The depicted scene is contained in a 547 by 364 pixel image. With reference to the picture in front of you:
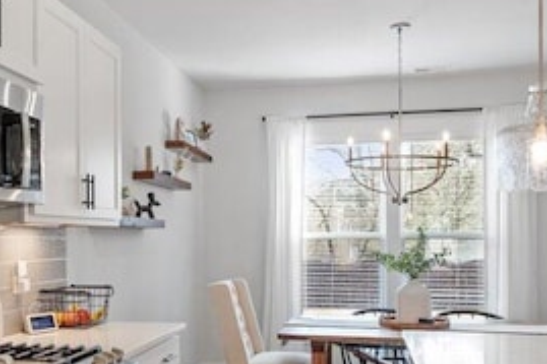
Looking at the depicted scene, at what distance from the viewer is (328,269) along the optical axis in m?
5.79

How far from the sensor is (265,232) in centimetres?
589

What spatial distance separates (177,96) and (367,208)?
1.89 metres

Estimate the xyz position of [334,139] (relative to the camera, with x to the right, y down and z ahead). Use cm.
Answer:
(51, -36, 587)

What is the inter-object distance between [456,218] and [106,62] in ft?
11.9

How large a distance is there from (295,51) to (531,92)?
2.48m

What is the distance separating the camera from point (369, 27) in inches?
174

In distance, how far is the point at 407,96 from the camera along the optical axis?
19.1 ft

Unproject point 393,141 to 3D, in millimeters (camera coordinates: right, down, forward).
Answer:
(994, -328, 5752)

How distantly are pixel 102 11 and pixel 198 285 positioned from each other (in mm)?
2717

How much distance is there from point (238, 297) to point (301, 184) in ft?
5.24

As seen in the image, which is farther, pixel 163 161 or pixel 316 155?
pixel 316 155

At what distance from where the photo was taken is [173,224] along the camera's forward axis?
16.9 feet

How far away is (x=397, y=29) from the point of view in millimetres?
4475

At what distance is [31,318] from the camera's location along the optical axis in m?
2.64

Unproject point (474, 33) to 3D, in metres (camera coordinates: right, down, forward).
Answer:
(1.32, -0.97, 4.63)

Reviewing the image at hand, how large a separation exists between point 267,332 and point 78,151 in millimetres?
3352

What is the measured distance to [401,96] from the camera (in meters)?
5.79

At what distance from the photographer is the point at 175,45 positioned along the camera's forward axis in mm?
4762
